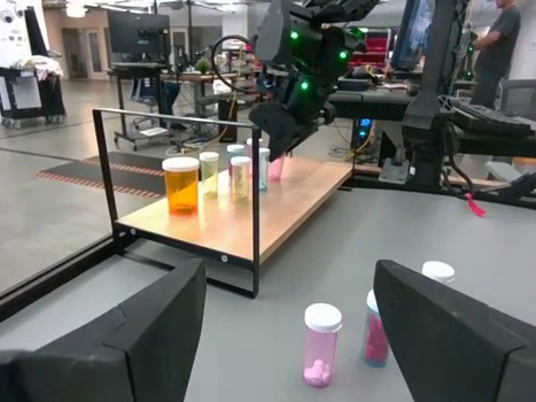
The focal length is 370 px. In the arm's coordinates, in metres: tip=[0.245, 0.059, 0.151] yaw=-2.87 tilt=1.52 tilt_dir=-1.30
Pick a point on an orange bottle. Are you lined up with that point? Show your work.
Orange bottle: pixel (183, 182)
Going straight down, the gripper lands: below the image
Offset right in the image ≈ -0.105 m
Offset up in the image ≈ 0.361 m
Image right, in the arm's axes = (cos(yaw), sin(yaw)) = (cos(-2.87), sin(-2.87)) = (-0.963, -0.268)
Image up, in the arm's axes = (-sin(yaw), cos(yaw)) = (0.268, -0.963)
Move = offset right × image right + offset up × image up = -0.105 × (-0.963, -0.268) + 0.361 × (0.268, -0.963) = (0.198, -0.320) m
Goal = tip + move = (0.245, 0.059) + (0.198, -0.320) = (0.443, -0.261) m
Length of the move = √(0.198² + (-0.320)²) = 0.376 m
Lined up (within 0.02 m)? 0.376 ≥ 0.02, so no
